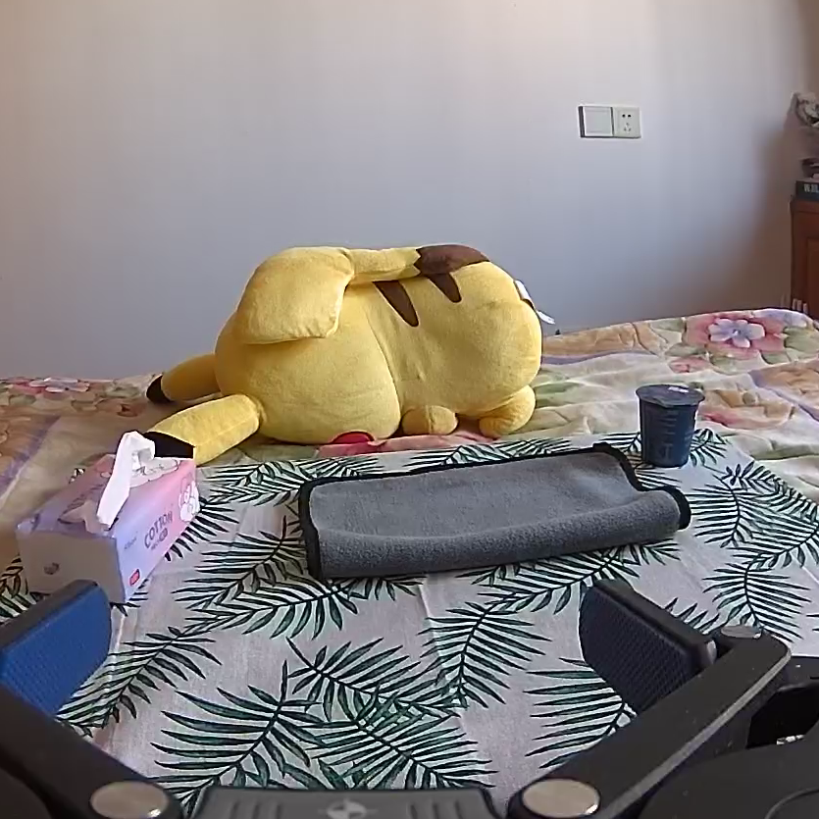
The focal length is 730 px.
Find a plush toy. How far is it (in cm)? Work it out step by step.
Location: (334, 342)
Edges: (334, 248), (351, 432)
Size in the image = √((351 - 334)² + (432 - 248)²) = 185 px
True size ≈ 21.1 cm
Distance = focal length · true size / size in the image = 730 · 21.1 / 185 = 83.3 cm
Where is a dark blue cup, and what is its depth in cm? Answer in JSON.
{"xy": [667, 408], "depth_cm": 62.8}
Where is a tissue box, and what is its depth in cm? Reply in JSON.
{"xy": [117, 554], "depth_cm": 46.9}
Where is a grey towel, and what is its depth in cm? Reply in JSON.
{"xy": [471, 524], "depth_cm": 54.9}
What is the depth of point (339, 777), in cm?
31.0
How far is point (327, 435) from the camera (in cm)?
80.0
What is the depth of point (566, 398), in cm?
91.5
